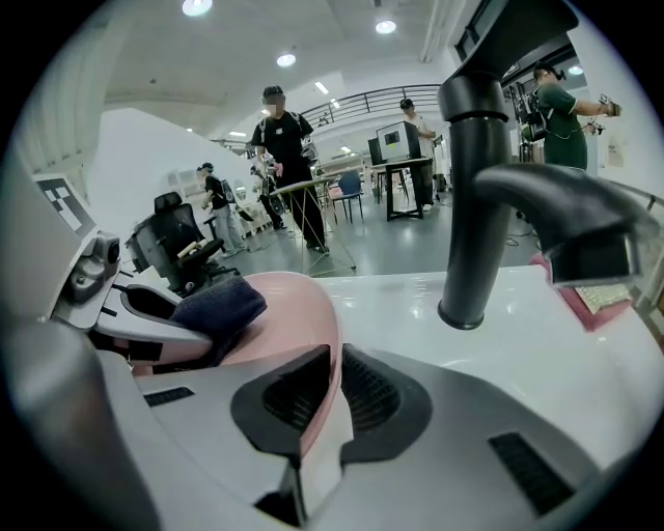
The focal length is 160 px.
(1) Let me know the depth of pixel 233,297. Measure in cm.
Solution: 13 centimetres.
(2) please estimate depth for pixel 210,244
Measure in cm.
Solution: 135 centimetres.
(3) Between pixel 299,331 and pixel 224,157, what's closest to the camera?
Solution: Pixel 299,331.
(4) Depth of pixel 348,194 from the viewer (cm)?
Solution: 222 centimetres.
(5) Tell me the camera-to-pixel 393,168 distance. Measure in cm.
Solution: 172 centimetres.
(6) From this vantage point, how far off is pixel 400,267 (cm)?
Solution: 109 centimetres.
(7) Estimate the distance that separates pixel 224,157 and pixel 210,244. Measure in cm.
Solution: 305 centimetres.
